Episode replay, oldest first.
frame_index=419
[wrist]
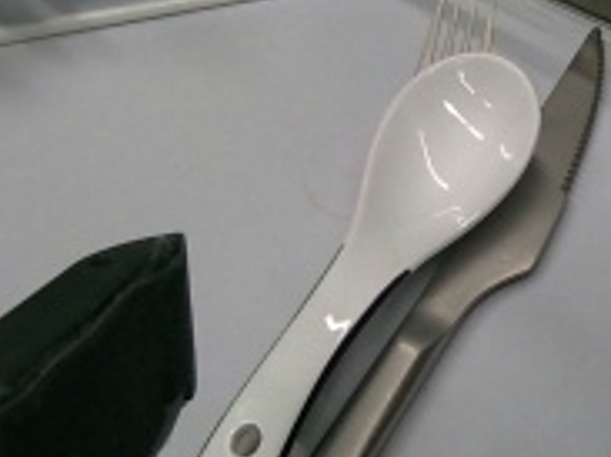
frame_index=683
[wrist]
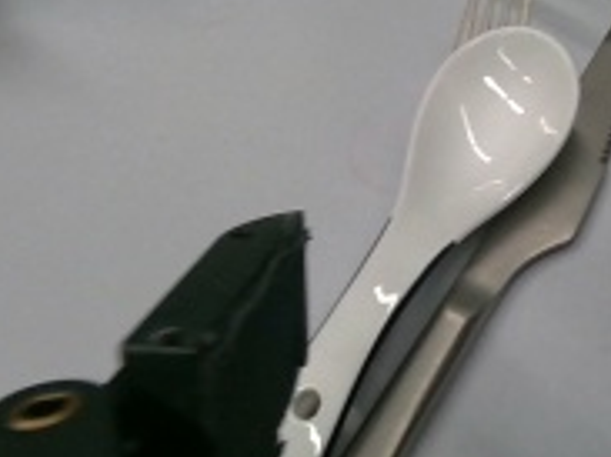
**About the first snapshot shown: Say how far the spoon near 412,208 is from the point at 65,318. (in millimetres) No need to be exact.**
~118 mm

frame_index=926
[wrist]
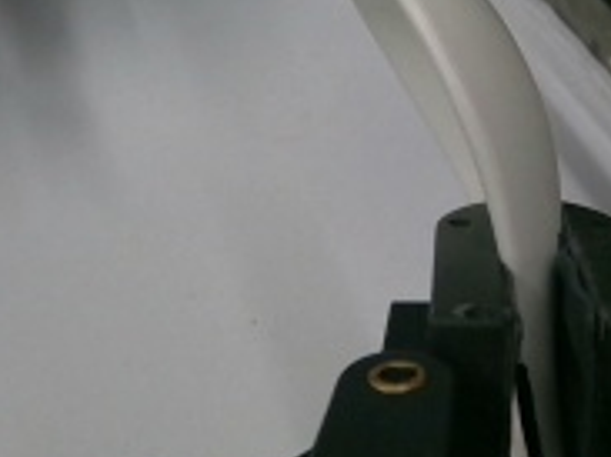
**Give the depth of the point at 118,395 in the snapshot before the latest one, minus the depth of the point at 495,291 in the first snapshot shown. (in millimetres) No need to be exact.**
-97 mm

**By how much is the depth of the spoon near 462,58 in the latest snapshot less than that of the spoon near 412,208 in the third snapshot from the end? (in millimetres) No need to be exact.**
86 mm

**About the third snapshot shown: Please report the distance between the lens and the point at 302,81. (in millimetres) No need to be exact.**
~255 mm

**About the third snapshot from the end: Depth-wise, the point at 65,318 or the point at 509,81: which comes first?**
the point at 65,318

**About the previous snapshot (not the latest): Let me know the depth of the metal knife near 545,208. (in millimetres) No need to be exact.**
~181 mm

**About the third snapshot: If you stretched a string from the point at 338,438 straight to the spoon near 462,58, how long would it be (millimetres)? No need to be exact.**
~51 mm

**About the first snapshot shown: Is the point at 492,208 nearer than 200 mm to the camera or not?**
yes

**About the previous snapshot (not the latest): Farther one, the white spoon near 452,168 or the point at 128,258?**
the point at 128,258

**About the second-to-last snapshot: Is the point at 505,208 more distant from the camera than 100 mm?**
yes

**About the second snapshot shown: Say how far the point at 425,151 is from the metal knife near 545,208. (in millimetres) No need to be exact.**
~35 mm

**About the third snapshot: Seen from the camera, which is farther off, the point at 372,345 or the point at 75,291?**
the point at 75,291

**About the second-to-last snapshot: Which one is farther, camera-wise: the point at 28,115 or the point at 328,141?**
the point at 28,115

